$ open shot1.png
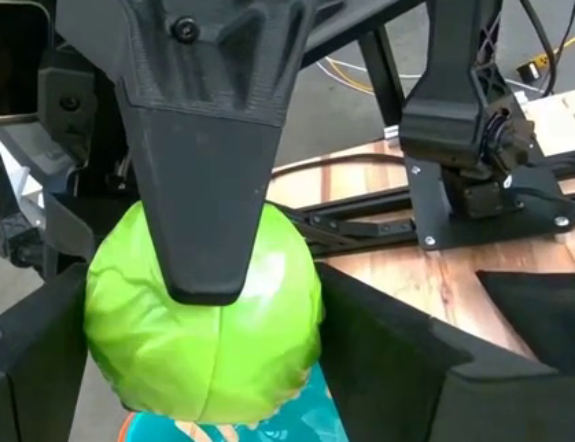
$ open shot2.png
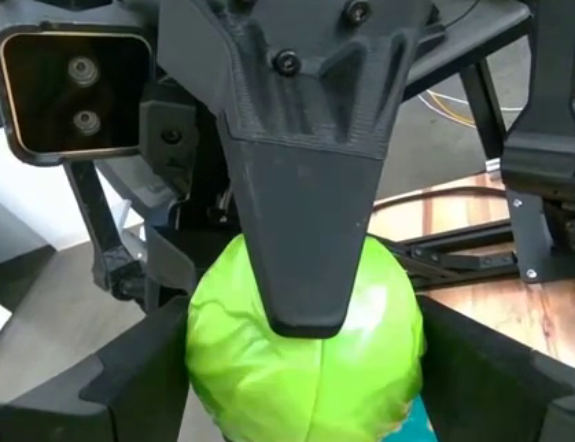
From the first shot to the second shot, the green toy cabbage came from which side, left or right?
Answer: left
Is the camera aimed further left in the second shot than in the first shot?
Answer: yes
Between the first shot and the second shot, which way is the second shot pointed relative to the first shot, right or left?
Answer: left
